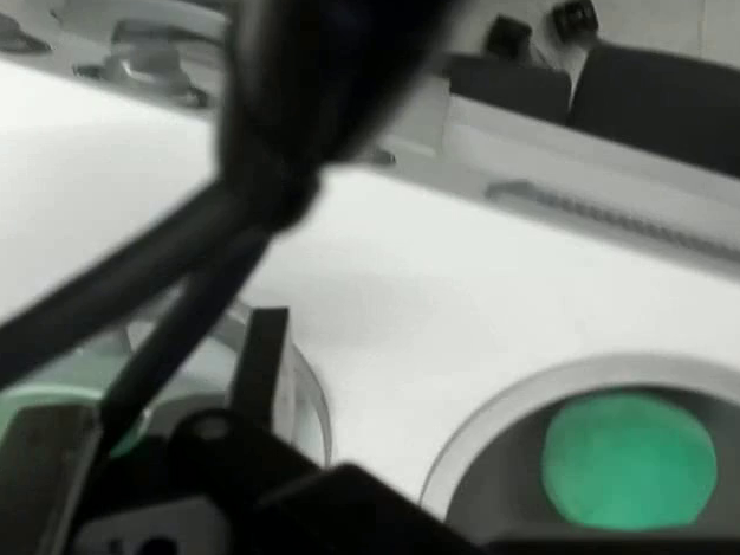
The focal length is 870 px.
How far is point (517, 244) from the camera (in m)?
0.297
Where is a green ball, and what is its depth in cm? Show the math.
Position in the image: (630, 457)
Opposite edges: (541, 462), (715, 462)
Apparent span = 715 − 541 = 174 px
Actual span ≈ 6.5 cm
Distance = focal length × actual span ÷ apparent span = 870 × 6.5 ÷ 174 = 32.5 cm
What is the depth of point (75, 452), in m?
0.107
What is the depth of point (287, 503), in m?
0.093
